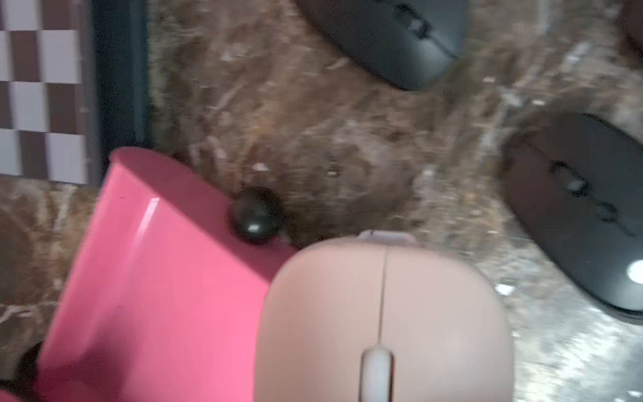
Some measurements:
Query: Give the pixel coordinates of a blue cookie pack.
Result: Not in the image
Query: I need the actual distance from the spot at pixel <289, 21> to the spot at pixel <259, 25>, not the on-screen one. Measure in cm.
Result: 1.9cm
Query: What is the distance between the camera and the spot at pixel <173, 175>, in cm?
Result: 23.2cm
